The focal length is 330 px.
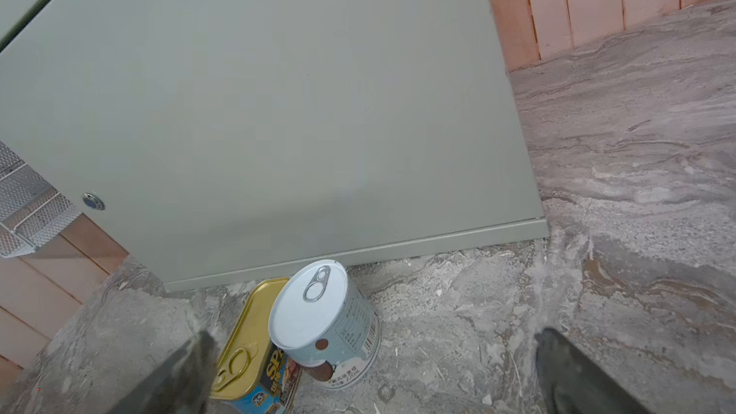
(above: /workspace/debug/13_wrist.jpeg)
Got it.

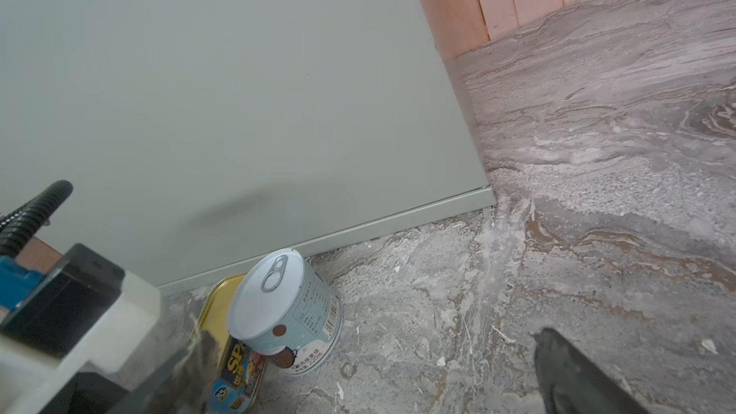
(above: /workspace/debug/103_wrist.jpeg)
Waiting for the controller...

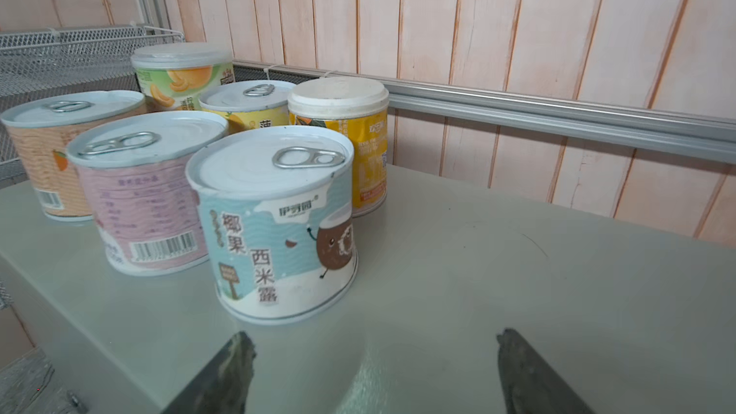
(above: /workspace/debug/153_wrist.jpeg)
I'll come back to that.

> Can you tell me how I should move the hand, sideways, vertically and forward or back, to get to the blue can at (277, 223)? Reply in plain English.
3.6 centimetres to the left, 1.0 centimetres up and 4.2 centimetres forward to reach the blue can at (277, 223).
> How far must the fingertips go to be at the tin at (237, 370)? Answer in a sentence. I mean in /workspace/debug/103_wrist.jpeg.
Distance is 22.9 centimetres.
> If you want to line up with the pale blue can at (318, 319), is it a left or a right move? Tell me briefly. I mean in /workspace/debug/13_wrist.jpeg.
Left, as far as I can tell.
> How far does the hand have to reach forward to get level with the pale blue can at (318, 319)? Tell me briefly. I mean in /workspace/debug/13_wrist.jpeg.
11.0 centimetres or so.
